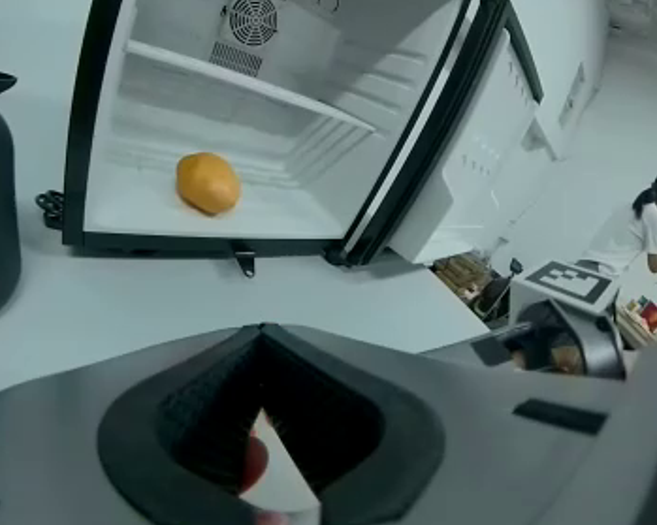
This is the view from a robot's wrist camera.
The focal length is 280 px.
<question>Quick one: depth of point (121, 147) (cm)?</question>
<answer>approximately 32.6 centimeters</answer>
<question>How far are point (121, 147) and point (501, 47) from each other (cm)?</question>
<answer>approximately 58.5 centimeters</answer>
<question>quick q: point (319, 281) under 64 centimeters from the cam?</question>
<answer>yes</answer>
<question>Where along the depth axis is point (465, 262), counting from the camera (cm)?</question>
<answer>approximately 247.3 centimeters</answer>
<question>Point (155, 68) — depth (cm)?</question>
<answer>approximately 29.1 centimeters</answer>
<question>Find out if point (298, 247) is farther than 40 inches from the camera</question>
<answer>no</answer>
